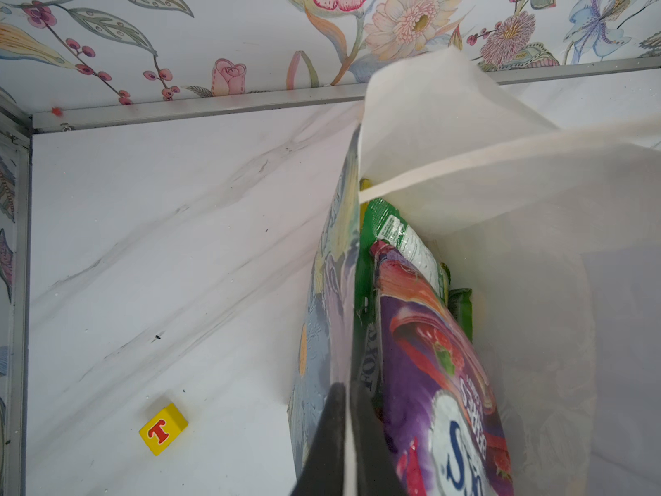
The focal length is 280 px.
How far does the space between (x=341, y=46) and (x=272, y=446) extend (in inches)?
19.05

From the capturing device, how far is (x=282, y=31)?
0.356m

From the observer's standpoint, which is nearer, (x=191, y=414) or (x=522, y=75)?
(x=191, y=414)

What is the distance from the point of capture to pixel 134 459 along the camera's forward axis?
30.2cm

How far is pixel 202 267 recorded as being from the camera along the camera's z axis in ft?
1.142

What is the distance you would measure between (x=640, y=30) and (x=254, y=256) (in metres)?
0.798

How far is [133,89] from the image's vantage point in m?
0.390

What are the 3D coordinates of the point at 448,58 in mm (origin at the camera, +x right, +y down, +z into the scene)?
(45, -68, 102)

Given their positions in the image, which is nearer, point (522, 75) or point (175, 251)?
point (175, 251)

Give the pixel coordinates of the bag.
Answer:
(535,279)

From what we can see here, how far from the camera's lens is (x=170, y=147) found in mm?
379

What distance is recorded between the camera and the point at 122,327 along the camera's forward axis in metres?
0.327

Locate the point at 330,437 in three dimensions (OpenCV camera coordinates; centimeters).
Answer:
(0.0, 4.4, 7.1)

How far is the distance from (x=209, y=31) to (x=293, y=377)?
0.397 m

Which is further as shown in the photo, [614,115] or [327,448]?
[614,115]

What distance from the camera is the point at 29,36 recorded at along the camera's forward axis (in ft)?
1.016

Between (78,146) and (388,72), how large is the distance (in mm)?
432

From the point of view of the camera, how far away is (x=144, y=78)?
378 mm
